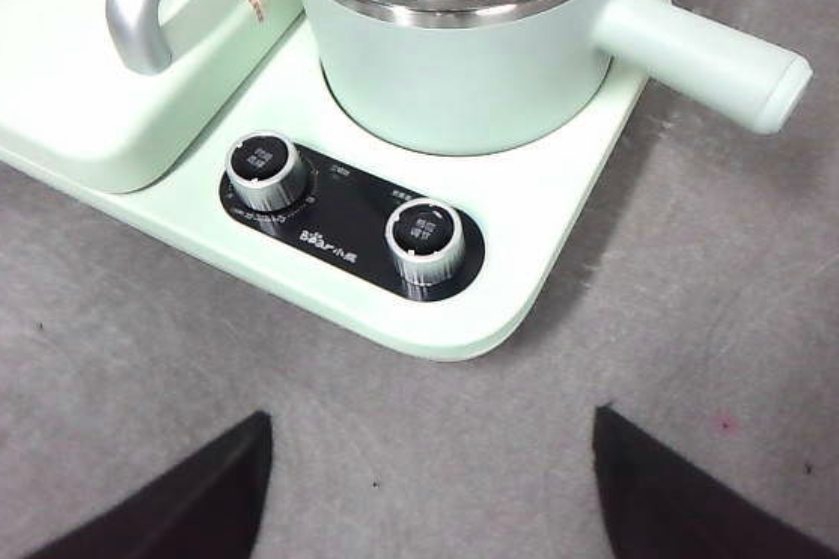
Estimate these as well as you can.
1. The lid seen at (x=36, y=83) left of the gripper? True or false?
True
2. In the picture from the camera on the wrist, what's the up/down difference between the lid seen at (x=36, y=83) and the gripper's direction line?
Up 1.4in
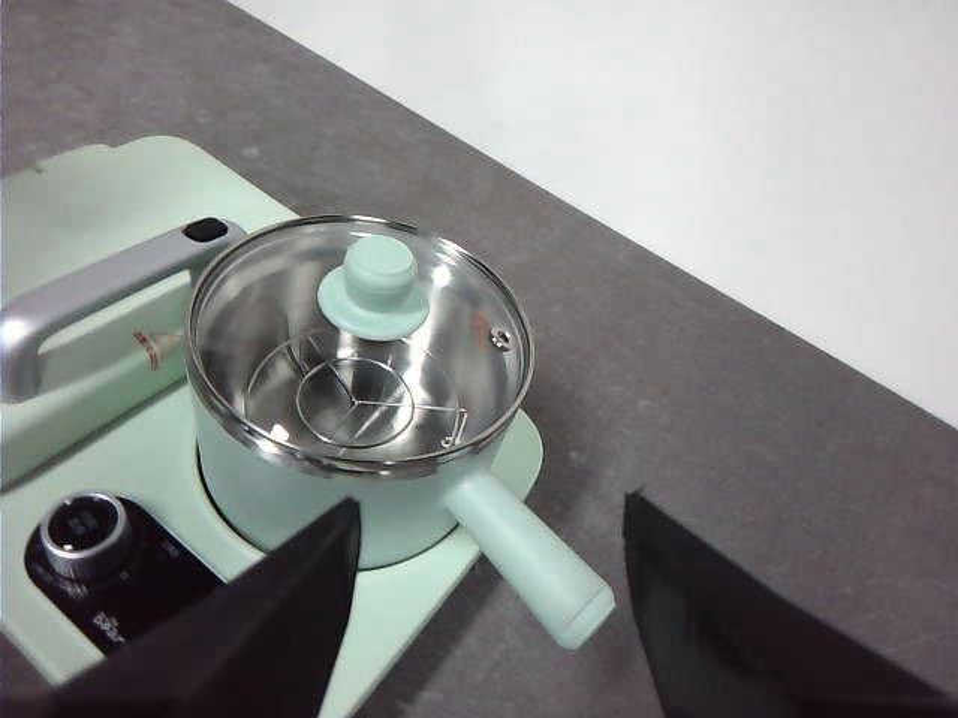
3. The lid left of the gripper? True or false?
True
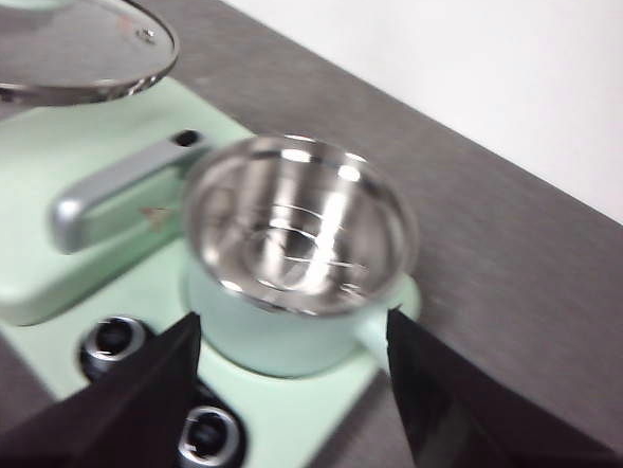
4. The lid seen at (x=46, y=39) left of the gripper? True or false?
True
